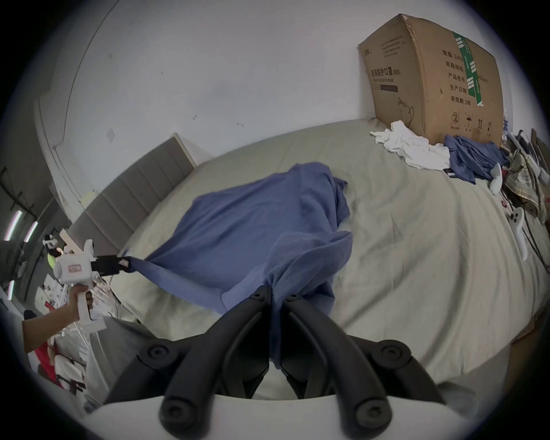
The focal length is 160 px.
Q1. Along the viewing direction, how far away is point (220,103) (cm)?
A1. About 93.8 cm from the camera.

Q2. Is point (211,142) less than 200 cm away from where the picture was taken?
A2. Yes.

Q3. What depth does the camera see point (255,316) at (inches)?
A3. About 2.9 in.

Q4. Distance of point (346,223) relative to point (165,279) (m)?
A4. The distance is about 0.382 m.

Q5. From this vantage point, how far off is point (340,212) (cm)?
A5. 30.9 cm or so.

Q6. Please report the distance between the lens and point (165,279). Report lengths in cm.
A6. About 26.9 cm.

